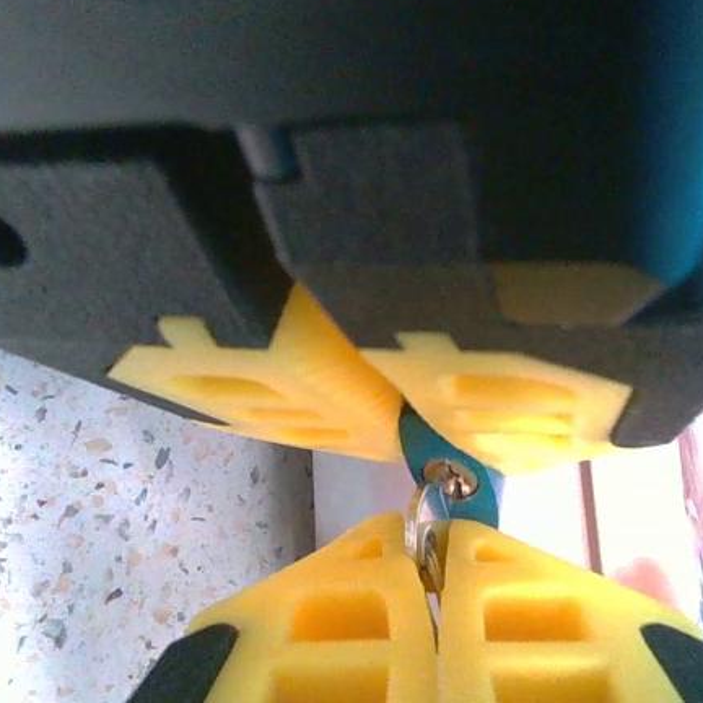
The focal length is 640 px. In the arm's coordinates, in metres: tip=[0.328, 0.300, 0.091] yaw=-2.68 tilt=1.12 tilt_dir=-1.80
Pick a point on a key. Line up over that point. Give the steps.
Key: at (428, 528)
Going straight down, the gripper lands at: (148, 546)
Error right in the image ≈ -0.010 m, after correcting for the viewing angle (in raw pixels, the point is right of the landing spot)
Error up in the image ≈ 0.004 m
Image right, in the arm's axes = (cos(yaw), sin(yaw)) = (cos(-2.68), sin(-2.68)) = (-0.895, -0.445)
Image up, in the arm's axes = (-sin(yaw), cos(yaw)) = (0.445, -0.895)
Move = error right × image right + error up × image up = -0.010 × (-0.895, -0.445) + 0.004 × (0.445, -0.895) = (0.011, 0.001) m
New position = tip + move = (0.328, 0.300) + (0.011, 0.001) = (0.339, 0.301) m
Length of the move = √(0.011² + 0.001²) = 0.011 m
Lined up to begin with (within 0.02 m)? 0.011 < 0.02, so yes
